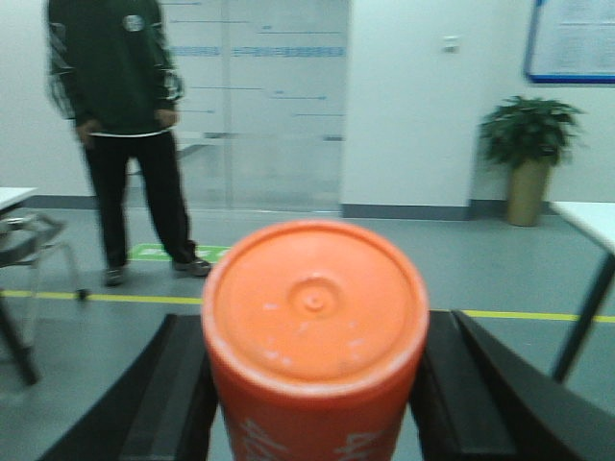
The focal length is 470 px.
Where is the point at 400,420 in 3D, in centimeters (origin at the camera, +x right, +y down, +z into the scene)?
(1.8, 4.1, 9.5)

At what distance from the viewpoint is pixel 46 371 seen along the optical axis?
165.8cm

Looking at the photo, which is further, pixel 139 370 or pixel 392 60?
pixel 392 60

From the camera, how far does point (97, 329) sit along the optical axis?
1707 millimetres

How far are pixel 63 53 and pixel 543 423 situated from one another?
251.8 cm

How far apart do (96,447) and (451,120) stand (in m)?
3.33

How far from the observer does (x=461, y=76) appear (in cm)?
328.3

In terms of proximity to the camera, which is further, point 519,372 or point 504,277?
point 504,277

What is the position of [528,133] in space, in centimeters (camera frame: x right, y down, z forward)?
(154.1, -56.2, 336.5)

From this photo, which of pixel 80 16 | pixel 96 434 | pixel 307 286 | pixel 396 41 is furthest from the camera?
pixel 396 41

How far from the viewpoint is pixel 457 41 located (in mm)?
3150

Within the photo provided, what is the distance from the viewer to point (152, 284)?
2.21 metres

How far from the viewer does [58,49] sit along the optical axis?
2188 mm

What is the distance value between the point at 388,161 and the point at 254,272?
296.7 centimetres

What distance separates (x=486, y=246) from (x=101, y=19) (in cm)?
257.3

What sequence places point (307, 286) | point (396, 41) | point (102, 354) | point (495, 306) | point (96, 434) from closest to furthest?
point (96, 434), point (307, 286), point (102, 354), point (495, 306), point (396, 41)

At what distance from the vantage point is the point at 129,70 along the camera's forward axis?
203.7 centimetres

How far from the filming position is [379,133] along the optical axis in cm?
305.6

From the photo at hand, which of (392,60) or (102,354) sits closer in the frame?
(102,354)

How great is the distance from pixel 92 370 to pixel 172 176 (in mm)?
849

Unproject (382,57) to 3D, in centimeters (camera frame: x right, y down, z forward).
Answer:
(51.9, -109.4, 333.1)

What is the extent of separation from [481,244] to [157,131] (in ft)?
7.37

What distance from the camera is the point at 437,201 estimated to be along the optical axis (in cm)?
329.5
